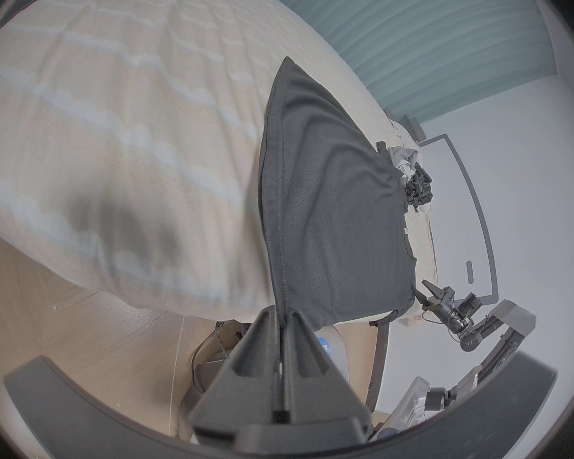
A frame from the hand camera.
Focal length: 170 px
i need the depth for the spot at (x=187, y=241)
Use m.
It's 0.102 m away.
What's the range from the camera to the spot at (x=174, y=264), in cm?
Looks like 9.6 cm.
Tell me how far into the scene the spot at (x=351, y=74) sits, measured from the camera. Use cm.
77.6 cm, roughly.
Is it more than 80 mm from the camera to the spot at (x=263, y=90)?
yes
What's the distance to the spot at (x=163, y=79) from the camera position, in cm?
Looks like 9.5 cm.
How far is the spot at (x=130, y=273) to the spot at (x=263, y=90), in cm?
Roughly 24.5 cm in a straight line.
